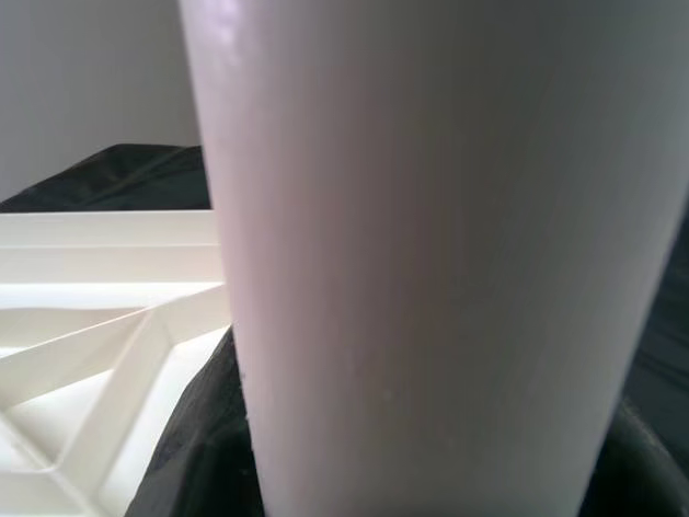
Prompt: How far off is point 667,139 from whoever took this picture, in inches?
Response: 1.8 in

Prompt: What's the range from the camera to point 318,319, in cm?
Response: 5.0 cm

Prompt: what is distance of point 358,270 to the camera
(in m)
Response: 0.047 m

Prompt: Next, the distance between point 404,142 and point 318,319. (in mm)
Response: 22 mm

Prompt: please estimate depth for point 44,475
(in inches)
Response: 7.6 in

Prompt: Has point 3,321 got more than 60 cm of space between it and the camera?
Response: no

